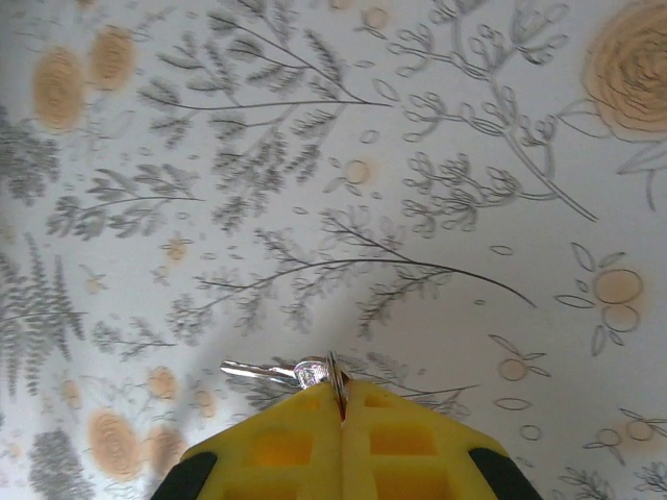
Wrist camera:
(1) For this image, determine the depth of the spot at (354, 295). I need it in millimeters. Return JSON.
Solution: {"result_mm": 159}
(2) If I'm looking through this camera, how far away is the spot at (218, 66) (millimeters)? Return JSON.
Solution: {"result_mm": 172}
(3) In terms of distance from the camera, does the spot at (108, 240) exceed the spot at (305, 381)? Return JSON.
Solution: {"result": true}
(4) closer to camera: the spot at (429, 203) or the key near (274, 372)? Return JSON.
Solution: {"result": "spot at (429, 203)"}
